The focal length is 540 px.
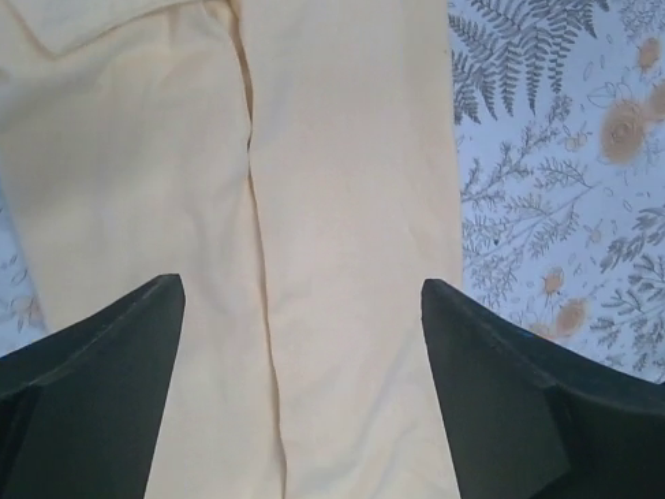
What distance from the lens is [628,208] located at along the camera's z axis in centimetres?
41.0

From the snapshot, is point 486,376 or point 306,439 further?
point 306,439

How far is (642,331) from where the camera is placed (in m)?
0.455

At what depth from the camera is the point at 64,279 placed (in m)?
0.265

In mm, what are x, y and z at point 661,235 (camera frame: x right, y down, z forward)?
(259, -11, 432)

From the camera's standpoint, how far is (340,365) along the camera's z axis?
33.7cm

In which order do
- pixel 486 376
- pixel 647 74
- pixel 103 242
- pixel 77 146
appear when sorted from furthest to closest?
pixel 647 74
pixel 103 242
pixel 77 146
pixel 486 376

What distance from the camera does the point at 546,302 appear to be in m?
0.403

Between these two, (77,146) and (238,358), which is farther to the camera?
(238,358)

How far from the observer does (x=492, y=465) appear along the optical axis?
9.7 cm

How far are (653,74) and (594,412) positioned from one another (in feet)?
1.320

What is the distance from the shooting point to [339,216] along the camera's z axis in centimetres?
31.1

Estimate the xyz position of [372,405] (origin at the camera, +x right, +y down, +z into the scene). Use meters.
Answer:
(0.026, 0.103, 0.364)

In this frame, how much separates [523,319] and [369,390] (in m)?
0.128

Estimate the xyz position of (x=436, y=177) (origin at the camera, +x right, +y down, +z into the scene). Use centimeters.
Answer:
(6.3, -4.5, 33.1)

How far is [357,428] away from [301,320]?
0.318 feet

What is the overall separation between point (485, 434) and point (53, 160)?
0.230 metres

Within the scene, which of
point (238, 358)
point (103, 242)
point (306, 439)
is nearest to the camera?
point (103, 242)

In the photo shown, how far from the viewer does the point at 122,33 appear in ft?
0.771

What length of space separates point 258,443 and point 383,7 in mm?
266

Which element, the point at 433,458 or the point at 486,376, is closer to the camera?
the point at 486,376

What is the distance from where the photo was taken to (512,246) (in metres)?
0.375

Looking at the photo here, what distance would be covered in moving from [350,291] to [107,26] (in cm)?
19.3
